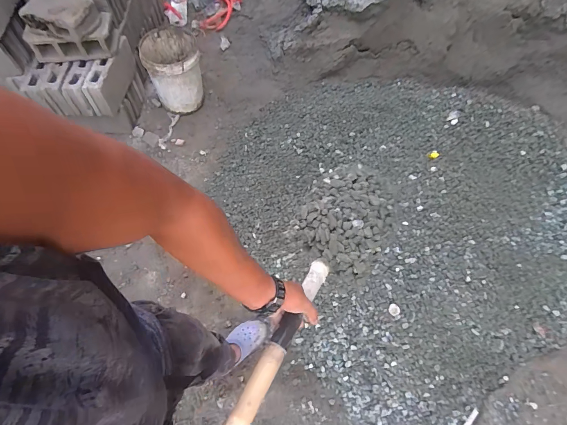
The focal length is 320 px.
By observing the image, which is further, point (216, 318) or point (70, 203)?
point (216, 318)

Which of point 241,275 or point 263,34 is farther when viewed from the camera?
point 263,34

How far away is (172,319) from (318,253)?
1.121ft

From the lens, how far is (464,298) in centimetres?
125.6

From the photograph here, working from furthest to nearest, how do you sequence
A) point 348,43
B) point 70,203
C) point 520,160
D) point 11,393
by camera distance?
point 348,43, point 520,160, point 70,203, point 11,393

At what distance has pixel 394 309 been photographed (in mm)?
1232

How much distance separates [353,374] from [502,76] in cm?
180.9

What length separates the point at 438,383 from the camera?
123.5 centimetres

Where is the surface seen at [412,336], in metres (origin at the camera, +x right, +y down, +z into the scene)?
(0.483, 0.473, 1.230)

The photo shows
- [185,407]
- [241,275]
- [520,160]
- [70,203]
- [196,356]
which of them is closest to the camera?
[70,203]

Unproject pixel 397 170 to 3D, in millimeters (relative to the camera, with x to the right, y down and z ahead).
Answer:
(536, -199, 1583)

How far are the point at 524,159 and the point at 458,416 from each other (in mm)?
1159

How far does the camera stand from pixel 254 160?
159.9 centimetres

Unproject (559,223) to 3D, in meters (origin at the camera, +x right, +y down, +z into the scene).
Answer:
(1.128, 0.048, 1.416)

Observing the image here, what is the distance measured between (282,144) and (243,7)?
1.129m

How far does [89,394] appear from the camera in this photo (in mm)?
225

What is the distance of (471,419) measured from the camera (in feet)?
3.936

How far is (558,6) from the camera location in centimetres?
178.4

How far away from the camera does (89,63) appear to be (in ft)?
4.668

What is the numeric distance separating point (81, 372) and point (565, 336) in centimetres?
165.6

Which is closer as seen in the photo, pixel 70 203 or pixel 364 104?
pixel 70 203

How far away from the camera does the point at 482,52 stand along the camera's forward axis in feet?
6.167

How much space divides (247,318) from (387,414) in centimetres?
65.5
